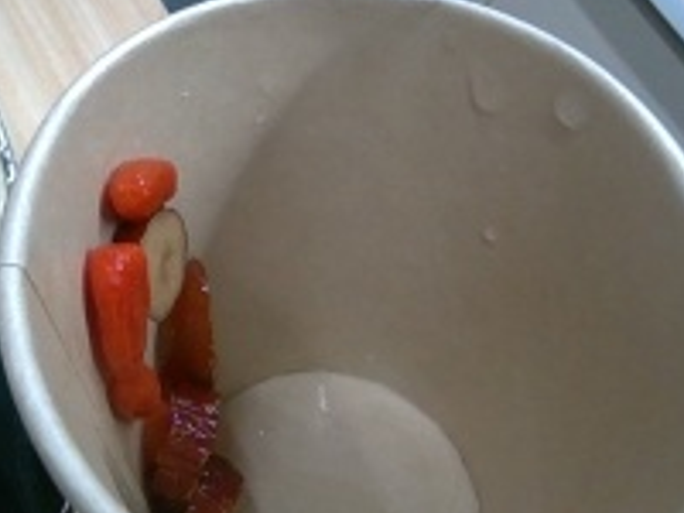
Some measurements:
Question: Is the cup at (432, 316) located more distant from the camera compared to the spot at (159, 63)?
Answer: Yes.

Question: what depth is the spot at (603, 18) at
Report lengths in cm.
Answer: 136.1cm.

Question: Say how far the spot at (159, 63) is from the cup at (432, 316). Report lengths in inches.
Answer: 2.9in.

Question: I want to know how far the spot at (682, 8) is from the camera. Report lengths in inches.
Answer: 48.9in.

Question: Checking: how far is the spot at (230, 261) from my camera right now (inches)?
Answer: 5.2in.

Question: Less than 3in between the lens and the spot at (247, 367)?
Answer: No.

